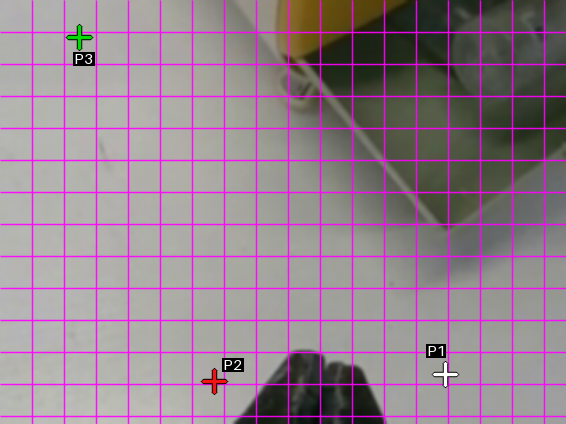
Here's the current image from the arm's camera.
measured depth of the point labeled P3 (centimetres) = 47.1
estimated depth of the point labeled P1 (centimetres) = 42.4
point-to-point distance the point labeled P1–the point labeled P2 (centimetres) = 11.6
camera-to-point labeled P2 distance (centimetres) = 41.2
